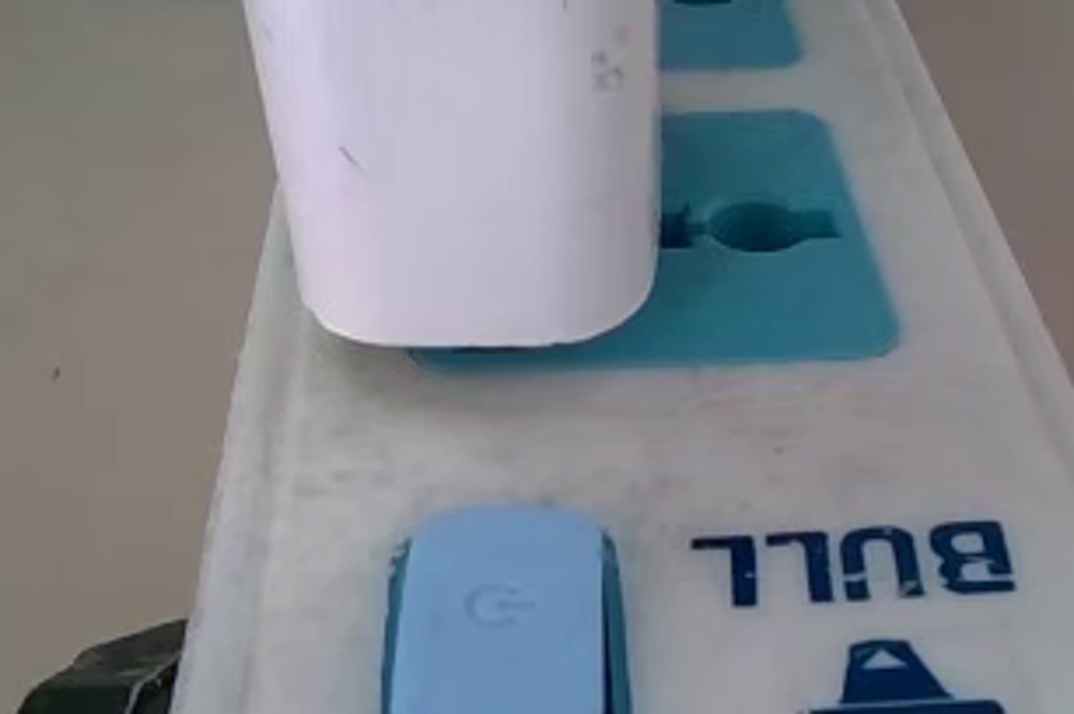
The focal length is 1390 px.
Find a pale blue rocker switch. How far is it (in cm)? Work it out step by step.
Location: (498, 652)
Edges: (386, 656), (613, 656)
Apparent span = 613 - 386 = 227 px
Real span: about 1.1 cm
Distance = focal length * real span / apparent span = 1390 * 1.1 / 227 = 6.7 cm
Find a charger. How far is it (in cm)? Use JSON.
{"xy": [428, 5], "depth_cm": 6.9}
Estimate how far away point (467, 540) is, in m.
0.073
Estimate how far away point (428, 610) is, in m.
0.070
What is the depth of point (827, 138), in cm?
10.6
